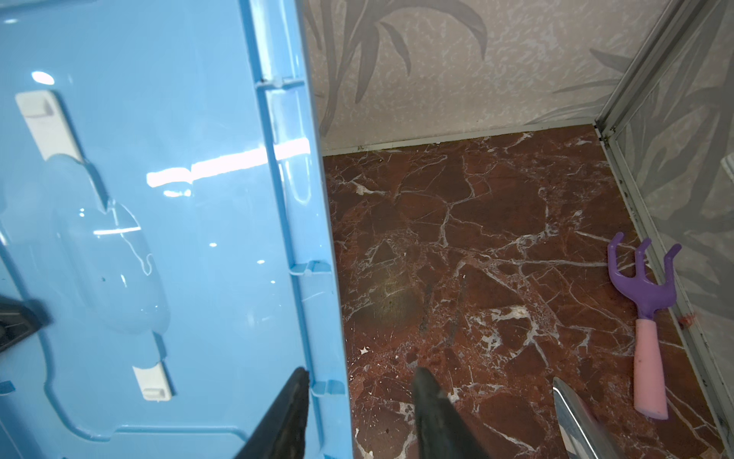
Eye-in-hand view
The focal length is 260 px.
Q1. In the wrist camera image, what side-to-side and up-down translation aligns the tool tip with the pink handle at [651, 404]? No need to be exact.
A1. right by 33 cm, down by 21 cm

